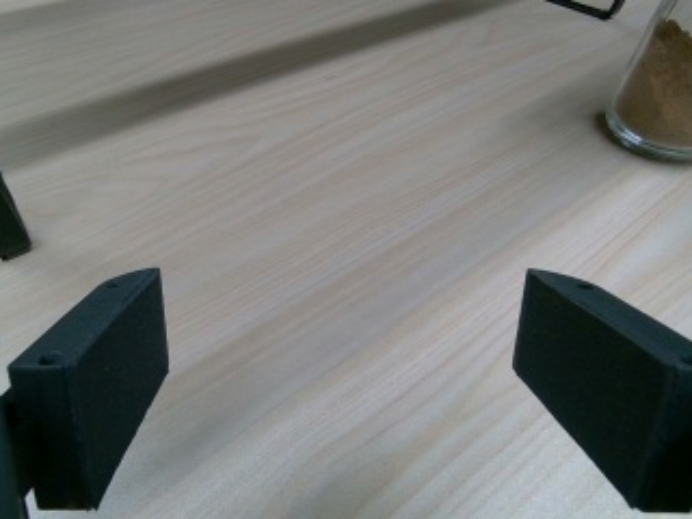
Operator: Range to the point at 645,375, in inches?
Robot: 2.7
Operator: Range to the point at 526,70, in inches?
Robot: 12.1
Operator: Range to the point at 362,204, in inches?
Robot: 8.1
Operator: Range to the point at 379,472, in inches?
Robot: 5.2
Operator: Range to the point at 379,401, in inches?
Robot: 5.8
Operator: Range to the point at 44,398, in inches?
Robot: 2.4
